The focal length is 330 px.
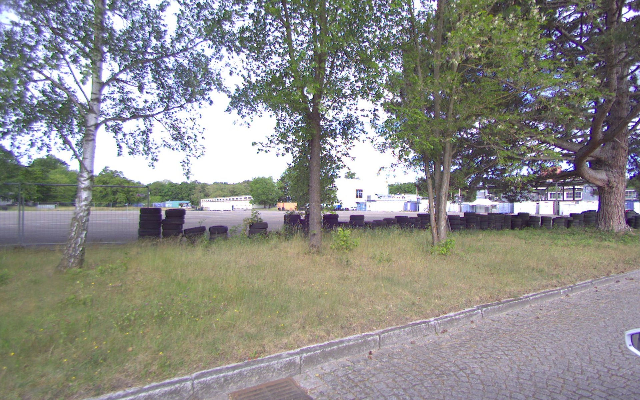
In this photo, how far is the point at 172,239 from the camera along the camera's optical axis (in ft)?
28.9

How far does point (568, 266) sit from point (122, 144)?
10.3 metres

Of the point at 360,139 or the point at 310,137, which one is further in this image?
the point at 360,139

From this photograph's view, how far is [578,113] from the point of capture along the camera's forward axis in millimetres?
8458

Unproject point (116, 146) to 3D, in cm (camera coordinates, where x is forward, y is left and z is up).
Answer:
(692, 435, 112)

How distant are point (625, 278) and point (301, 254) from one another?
7062 millimetres

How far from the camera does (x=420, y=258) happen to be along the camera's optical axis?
24.4 ft

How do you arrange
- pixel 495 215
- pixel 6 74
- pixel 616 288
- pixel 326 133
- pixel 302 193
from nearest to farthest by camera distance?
pixel 6 74 → pixel 616 288 → pixel 326 133 → pixel 302 193 → pixel 495 215

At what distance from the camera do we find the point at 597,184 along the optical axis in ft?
49.1

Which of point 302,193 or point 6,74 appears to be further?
point 302,193

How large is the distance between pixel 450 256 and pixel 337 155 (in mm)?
3865

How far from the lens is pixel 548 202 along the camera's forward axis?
7152cm

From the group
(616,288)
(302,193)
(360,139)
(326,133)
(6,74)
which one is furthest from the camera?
(302,193)

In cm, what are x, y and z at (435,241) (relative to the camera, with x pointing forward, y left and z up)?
(862, -297, -98)

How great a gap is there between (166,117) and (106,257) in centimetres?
375

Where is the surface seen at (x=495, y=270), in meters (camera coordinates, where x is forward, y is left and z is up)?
(6.39, -3.37, -1.27)

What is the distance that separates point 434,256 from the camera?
7576 millimetres

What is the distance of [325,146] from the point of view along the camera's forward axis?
30.1ft

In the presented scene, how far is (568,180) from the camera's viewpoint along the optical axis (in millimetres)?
17335

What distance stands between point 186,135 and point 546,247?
9.57 m

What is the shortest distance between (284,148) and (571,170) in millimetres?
15584

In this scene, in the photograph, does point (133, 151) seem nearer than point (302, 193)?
Yes

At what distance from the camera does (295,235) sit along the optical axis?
9.94 metres
